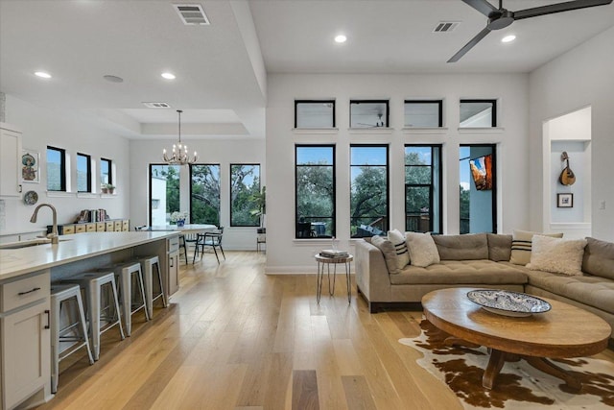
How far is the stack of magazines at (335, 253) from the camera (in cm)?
405.9
